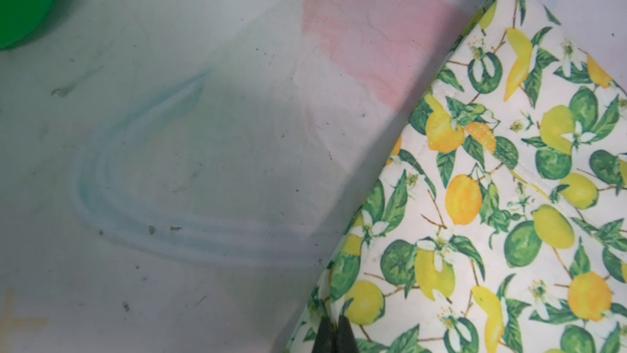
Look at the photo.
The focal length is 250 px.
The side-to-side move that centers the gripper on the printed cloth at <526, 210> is 104 millimeters right.
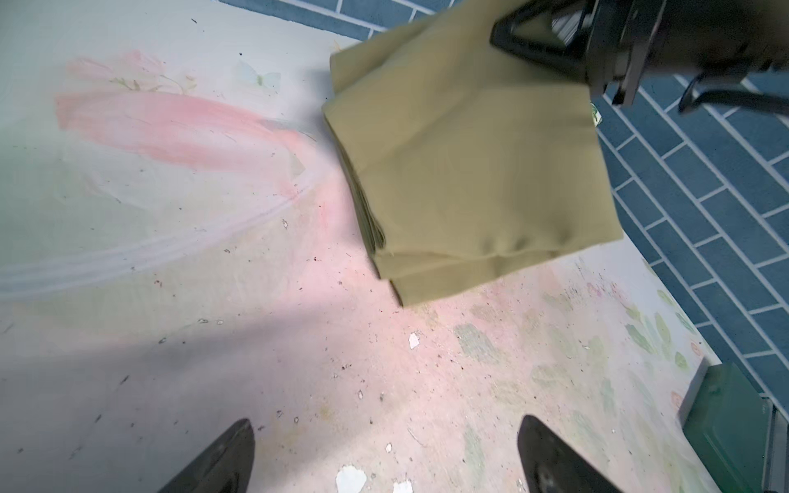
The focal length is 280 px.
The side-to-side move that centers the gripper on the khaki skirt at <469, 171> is 64 millimeters right.
